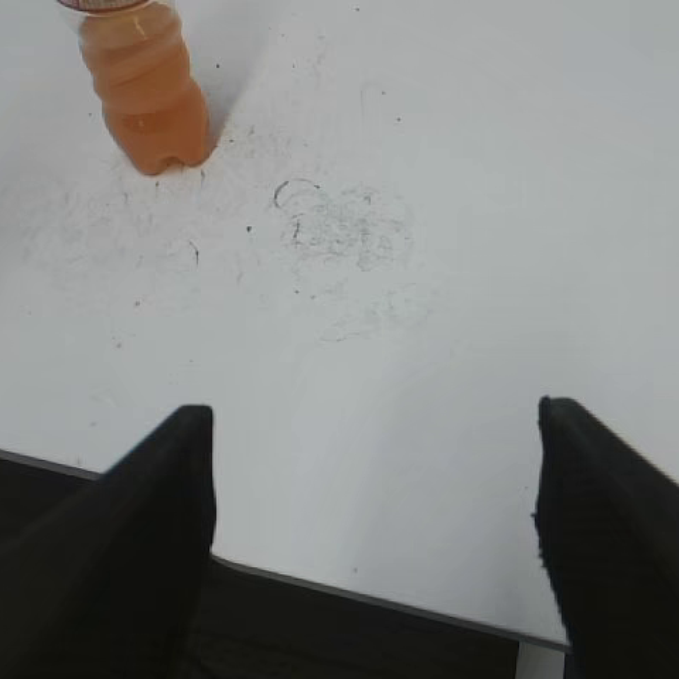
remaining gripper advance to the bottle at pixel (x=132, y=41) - 10.1 in
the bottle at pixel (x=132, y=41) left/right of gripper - left
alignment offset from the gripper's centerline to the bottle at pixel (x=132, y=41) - left: 4.4 in / up: 2.1 in
